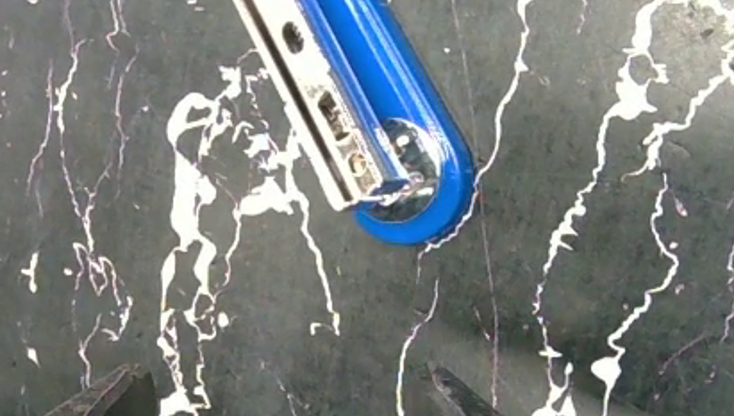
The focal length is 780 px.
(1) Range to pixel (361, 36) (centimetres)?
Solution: approximately 21.4cm
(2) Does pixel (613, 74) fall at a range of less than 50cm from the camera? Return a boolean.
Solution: true
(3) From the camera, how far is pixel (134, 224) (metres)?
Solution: approximately 0.269m
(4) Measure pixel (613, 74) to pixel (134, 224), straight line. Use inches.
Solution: approximately 6.4in
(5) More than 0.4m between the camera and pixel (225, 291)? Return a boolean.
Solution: false
